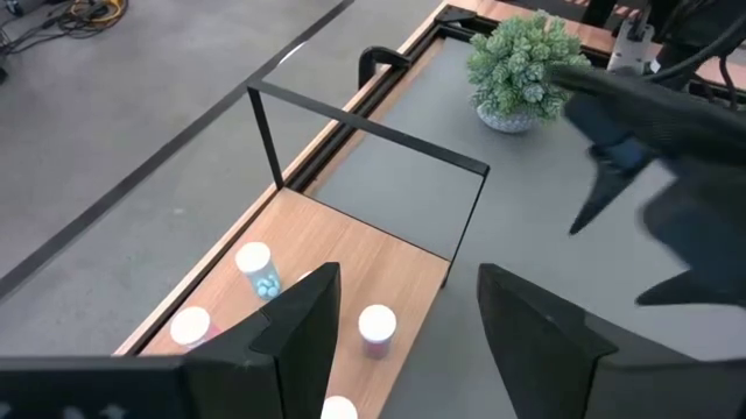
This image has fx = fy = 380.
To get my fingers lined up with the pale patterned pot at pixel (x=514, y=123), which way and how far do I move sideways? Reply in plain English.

The left-right offset of the pale patterned pot at pixel (x=514, y=123) with respect to the end effector is 17.0 centimetres to the right.

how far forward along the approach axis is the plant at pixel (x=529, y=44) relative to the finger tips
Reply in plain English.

Measured along the approach axis, the fingertips are short of the plant at pixel (x=529, y=44) by 37.7 centimetres.

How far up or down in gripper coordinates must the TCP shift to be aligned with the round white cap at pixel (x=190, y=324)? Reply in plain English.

The TCP, moving up or down in the gripper's frame to center on the round white cap at pixel (x=190, y=324), needs to go 10.8 centimetres down.

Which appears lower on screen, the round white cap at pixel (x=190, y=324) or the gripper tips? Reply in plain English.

In the image, the round white cap at pixel (x=190, y=324) appears lower than the gripper tips.

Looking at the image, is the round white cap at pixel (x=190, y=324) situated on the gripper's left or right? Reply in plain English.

In this image, the round white cap at pixel (x=190, y=324) sits on the gripper's left.

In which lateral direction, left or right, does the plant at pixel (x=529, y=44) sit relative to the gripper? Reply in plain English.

Aligning the TCP with the plant at pixel (x=529, y=44) requires a shift to the right.

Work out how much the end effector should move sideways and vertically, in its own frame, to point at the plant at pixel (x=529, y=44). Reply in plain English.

Aligning the claw with the plant at pixel (x=529, y=44) in the gripper's frame takes 16.5 centimetres to the right and 9.1 centimetres up.

